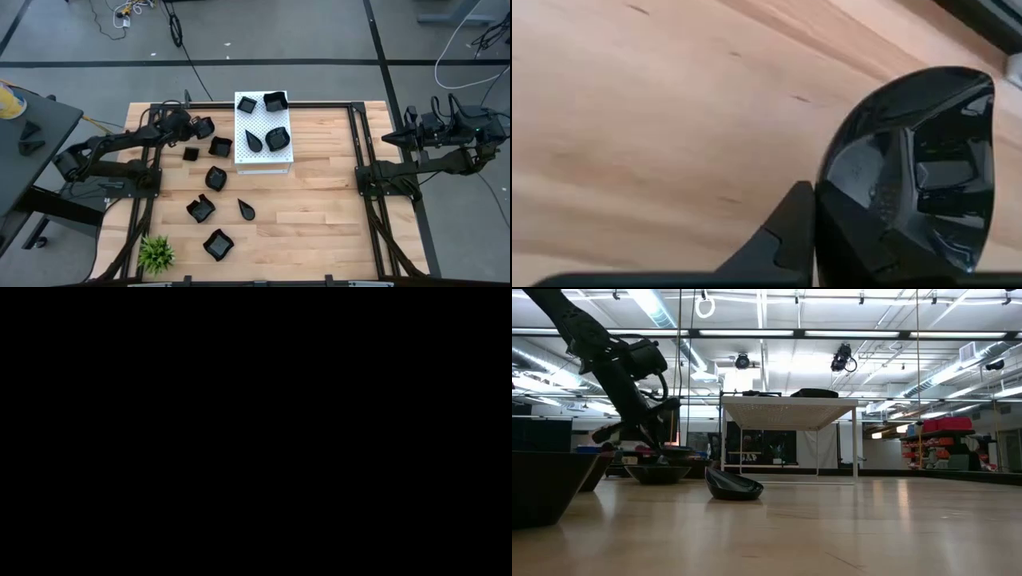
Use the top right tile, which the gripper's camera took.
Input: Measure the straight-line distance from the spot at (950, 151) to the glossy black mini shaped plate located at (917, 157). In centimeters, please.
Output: I get 1.3 centimeters.
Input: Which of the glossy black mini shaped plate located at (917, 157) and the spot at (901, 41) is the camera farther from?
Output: It's the spot at (901, 41).
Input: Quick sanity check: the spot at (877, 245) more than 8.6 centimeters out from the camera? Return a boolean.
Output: False
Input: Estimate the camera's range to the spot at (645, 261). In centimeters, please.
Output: Estimated at 13.5 centimeters.
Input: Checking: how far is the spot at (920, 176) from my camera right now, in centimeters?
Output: Roughly 12.5 centimeters.
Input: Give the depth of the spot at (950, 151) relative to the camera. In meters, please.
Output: Its depth is about 0.127 meters.
